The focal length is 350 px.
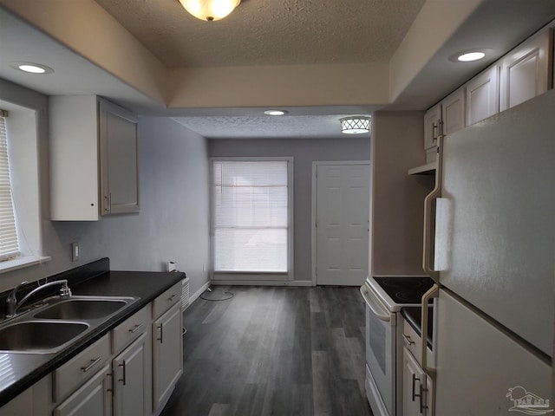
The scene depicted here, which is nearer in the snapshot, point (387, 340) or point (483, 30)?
point (483, 30)

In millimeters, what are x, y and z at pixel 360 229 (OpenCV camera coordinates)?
(1338, 343, 5613)

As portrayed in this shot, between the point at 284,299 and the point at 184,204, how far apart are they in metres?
1.95

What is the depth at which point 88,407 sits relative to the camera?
152cm

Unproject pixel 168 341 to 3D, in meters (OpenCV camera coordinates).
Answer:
(-0.75, 0.92, 2.41)

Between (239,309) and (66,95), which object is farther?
(239,309)

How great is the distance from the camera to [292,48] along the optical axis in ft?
7.10

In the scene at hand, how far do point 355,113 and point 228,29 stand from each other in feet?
3.86

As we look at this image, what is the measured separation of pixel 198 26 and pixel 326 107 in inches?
40.2

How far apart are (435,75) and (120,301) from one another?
7.08ft

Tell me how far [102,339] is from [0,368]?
1.46 ft

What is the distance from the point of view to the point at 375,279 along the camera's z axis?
2590 millimetres

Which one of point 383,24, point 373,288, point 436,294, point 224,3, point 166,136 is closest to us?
point 436,294

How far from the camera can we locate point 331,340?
3.63 metres

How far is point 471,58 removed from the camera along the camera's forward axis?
1.63 m

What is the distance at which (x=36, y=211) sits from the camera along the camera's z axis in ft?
6.65

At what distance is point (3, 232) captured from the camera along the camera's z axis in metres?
1.94

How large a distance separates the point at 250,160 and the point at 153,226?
2.46 metres

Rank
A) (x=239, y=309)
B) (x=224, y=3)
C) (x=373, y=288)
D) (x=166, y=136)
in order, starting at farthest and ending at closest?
(x=239, y=309) > (x=166, y=136) > (x=373, y=288) > (x=224, y=3)

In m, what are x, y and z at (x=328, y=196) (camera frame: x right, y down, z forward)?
(0.82, -0.19, 5.63)

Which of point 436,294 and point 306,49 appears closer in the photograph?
point 436,294

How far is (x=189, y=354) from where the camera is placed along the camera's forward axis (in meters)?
3.26

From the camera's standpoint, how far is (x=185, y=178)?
447 cm
